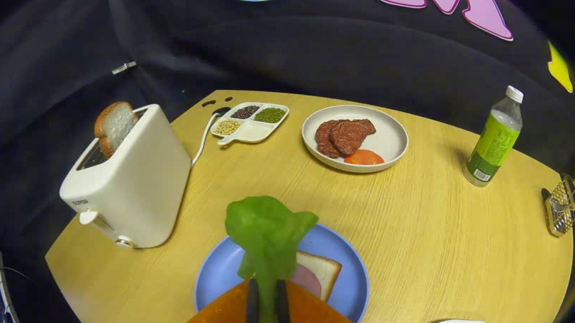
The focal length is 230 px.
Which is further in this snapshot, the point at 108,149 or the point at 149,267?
the point at 149,267

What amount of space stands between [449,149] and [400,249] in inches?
10.86

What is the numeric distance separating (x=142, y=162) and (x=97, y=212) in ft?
0.330

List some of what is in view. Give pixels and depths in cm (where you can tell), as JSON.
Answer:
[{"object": "toaster", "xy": [133, 180], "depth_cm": 24.8}, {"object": "table", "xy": [449, 241], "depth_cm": 25.7}, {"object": "white divided dish", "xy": [256, 133], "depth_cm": 48.5}, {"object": "green-labelled bottle", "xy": [493, 138]}, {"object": "tomato slice", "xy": [363, 157], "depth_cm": 39.0}, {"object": "bread", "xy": [322, 269], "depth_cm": 21.4}]

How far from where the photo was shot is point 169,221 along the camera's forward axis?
315 millimetres

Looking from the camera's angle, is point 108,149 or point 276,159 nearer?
point 108,149

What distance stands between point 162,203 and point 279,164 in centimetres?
21.4

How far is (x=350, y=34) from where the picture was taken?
1.536 ft

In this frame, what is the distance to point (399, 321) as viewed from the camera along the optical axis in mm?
188

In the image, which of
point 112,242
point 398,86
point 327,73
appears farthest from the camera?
point 327,73

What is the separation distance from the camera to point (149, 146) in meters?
0.294

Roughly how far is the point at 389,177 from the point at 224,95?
58.4 cm

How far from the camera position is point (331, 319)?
8.3 centimetres

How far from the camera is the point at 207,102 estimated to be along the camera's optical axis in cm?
69.8

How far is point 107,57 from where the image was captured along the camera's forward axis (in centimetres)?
59.9

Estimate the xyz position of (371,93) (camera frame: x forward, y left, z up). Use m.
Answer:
(0.573, -0.223, 0.213)

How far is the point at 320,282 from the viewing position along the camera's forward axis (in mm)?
204

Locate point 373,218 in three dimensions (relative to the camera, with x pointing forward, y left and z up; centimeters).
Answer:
(30.9, -12.6, -9.0)
